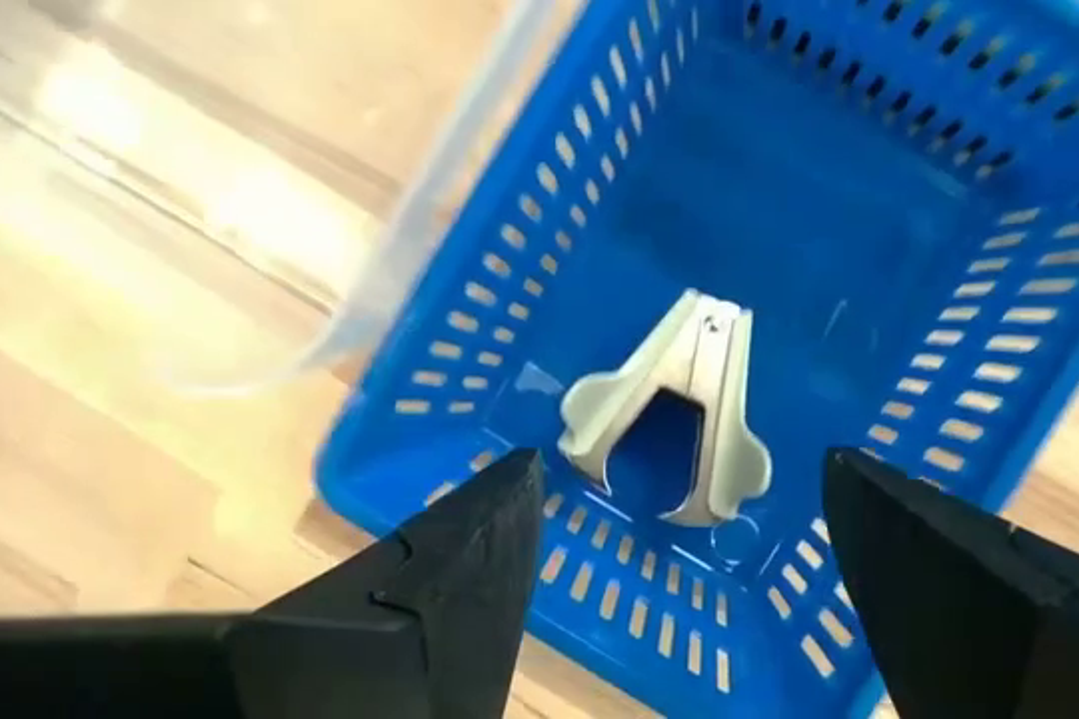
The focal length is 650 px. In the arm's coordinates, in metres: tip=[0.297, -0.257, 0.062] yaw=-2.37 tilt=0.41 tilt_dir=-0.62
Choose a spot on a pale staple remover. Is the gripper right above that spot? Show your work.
Pale staple remover: pixel (718, 380)
Spot straight below the gripper: (690, 446)
Error right in the picture ≈ 0.006 m
Error up in the picture ≈ 0.016 m
Picture right, in the arm's axes = (cos(yaw), sin(yaw)) = (cos(-2.37), sin(-2.37)) = (-0.717, -0.697)
Picture up, in the arm's axes = (-sin(yaw), cos(yaw)) = (0.697, -0.717)
Move = error right × picture right + error up × picture up = 0.006 × (-0.717, -0.697) + 0.016 × (0.697, -0.717) = (0.007, -0.016) m
Goal = tip + move = (0.297, -0.257) + (0.007, -0.016) = (0.304, -0.273) m
Length of the move = √(0.007² + (-0.016)²) = 0.017 m
Lined up (within 0.02 m)? 0.017 < 0.02, so yes
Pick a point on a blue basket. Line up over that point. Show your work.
Blue basket: pixel (1020, 300)
Spot straight below the gripper: (690, 446)
Error right in the picture ≈ 0.072 m
Error up in the picture ≈ 0.034 m
Picture right, in the arm's axes = (cos(yaw), sin(yaw)) = (cos(-2.37), sin(-2.37)) = (-0.717, -0.697)
Picture up, in the arm's axes = (-sin(yaw), cos(yaw)) = (0.697, -0.717)
Move = error right × picture right + error up × picture up = 0.072 × (-0.717, -0.697) + 0.034 × (0.697, -0.717) = (-0.028, -0.075) m
Goal = tip + move = (0.297, -0.257) + (-0.028, -0.075) = (0.269, -0.332) m
Length of the move = √((-0.028)² + (-0.075)²) = 0.080 m
Lined up to begin with (within 0.02 m)? 0.080 ≥ 0.02, so no
